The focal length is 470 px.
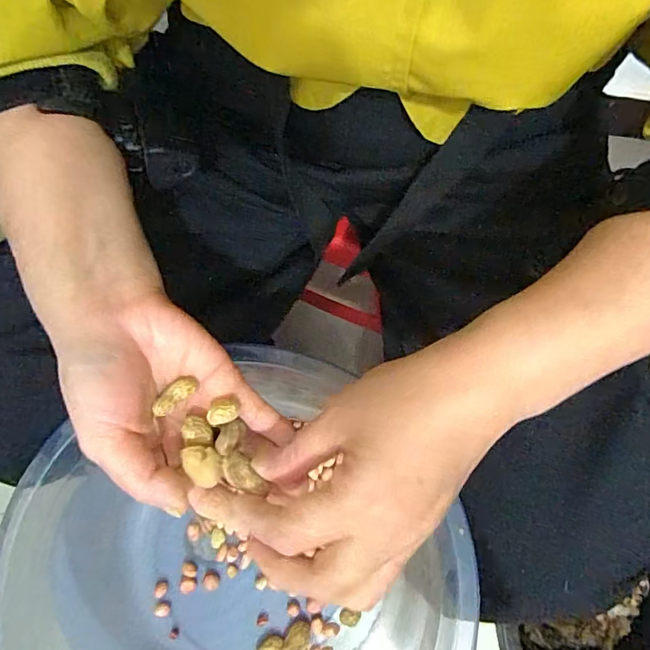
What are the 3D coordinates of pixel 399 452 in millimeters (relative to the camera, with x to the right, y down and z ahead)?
(29, 49, 178)

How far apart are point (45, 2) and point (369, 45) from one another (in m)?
0.15

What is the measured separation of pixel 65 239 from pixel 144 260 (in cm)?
3.6

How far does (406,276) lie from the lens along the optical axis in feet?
1.19

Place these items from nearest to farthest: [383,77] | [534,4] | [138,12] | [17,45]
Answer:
[534,4]
[383,77]
[17,45]
[138,12]

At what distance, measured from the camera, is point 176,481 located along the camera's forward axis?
217 mm

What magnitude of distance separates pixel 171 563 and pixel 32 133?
35.1 centimetres

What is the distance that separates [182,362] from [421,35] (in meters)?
0.18

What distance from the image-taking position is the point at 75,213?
233mm

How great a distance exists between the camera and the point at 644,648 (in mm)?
449

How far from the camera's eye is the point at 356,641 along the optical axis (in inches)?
15.05

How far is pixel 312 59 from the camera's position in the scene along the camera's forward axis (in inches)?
7.99

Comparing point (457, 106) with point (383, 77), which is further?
point (457, 106)

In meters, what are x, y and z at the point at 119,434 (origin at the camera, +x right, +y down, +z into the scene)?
(-0.090, 0.049, 0.208)

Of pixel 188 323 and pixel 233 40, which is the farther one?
pixel 188 323

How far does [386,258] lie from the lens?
36.9 cm

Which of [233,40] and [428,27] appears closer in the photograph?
[428,27]

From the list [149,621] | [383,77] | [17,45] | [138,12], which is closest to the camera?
[383,77]

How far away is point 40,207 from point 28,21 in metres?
0.08

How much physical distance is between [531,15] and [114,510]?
438 mm

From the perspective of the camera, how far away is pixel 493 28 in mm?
164

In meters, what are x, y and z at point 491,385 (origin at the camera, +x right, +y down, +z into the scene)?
(0.069, 0.025, 0.191)

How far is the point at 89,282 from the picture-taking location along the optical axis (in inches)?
9.02
